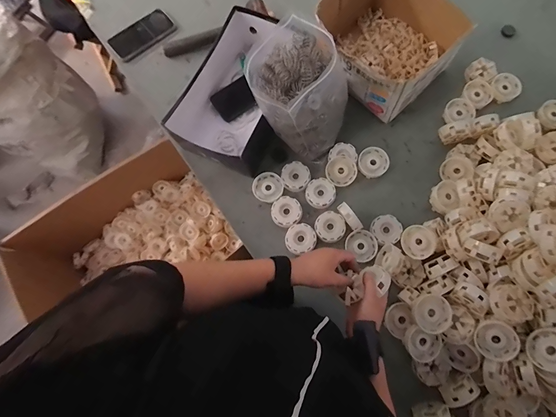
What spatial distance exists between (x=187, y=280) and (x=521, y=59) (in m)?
1.16

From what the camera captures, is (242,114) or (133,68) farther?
(133,68)

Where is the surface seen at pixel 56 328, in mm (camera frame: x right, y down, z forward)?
(-147, 82, 231)

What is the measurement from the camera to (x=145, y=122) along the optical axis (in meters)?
1.61

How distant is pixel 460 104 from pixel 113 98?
1.58 m

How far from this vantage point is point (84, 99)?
144.2 centimetres

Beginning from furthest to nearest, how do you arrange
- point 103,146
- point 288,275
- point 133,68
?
point 103,146 → point 133,68 → point 288,275

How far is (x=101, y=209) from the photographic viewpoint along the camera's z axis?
4.218 ft

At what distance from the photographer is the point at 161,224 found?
1309 mm

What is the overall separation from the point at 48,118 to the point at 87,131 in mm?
154

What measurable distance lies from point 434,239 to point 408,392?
0.31m

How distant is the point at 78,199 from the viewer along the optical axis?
1163mm

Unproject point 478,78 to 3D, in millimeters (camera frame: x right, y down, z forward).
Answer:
(492, -316, 715)

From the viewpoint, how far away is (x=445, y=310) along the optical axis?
21.51 inches

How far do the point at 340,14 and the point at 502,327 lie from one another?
77.1cm

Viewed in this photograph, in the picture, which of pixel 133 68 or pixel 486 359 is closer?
pixel 486 359

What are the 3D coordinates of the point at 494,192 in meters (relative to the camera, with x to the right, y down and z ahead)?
(0.437, -0.031, 0.586)

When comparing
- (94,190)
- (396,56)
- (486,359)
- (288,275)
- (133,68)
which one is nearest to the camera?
(288,275)

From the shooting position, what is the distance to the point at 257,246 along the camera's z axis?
0.71 m

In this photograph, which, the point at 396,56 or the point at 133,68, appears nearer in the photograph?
the point at 396,56

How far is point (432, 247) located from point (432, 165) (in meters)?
0.22

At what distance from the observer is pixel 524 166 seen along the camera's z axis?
0.58 metres

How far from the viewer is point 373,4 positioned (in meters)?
0.77
